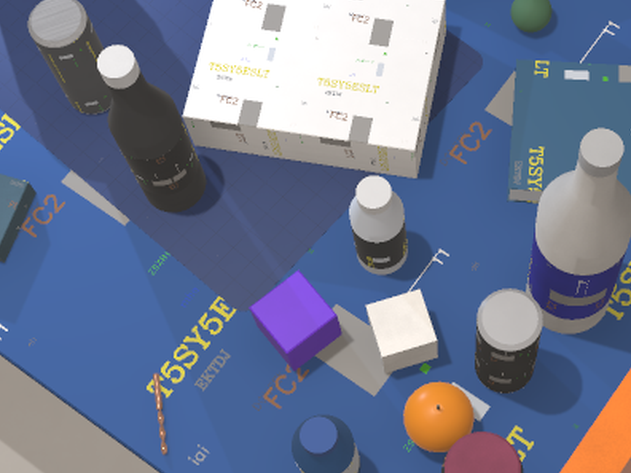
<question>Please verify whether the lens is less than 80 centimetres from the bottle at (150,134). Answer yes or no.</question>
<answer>no</answer>
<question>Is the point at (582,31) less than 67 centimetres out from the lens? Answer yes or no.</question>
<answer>no</answer>
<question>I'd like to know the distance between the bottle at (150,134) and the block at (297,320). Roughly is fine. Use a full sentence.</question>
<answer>The vector from the bottle at (150,134) to the block at (297,320) has a length of 20 centimetres.</answer>
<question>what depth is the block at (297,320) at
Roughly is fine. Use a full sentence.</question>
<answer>The scene depth at the block at (297,320) is 114 centimetres.</answer>
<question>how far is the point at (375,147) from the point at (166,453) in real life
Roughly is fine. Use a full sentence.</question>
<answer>The vector from the point at (166,453) to the point at (375,147) has a length of 33 centimetres.</answer>
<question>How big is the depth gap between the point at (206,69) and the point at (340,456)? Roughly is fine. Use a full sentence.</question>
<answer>From the camera, the point at (206,69) is more distant than the point at (340,456) by 18 centimetres.</answer>
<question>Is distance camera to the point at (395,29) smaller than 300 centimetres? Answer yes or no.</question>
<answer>yes</answer>
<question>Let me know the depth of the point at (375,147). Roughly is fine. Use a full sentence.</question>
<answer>In camera coordinates, the point at (375,147) has a depth of 119 centimetres.</answer>
